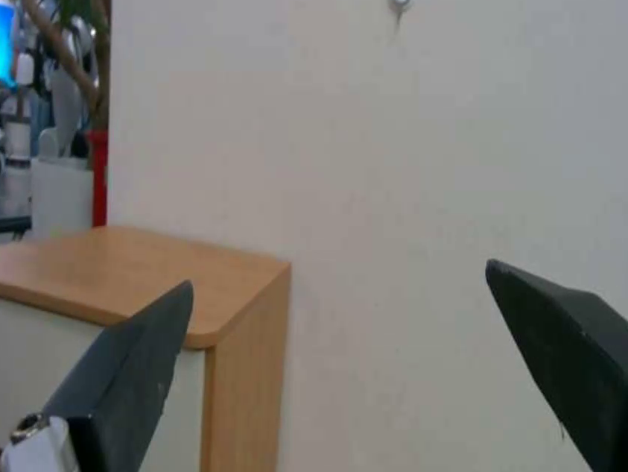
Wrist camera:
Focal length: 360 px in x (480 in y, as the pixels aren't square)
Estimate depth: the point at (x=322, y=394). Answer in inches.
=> 31.0 in
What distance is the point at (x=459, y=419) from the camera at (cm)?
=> 74.7 cm
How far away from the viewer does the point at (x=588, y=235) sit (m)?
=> 0.667 m
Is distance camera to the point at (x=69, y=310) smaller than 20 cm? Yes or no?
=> No
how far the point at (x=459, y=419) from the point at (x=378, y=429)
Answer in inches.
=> 6.7 in
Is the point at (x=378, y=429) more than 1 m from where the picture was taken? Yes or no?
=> No
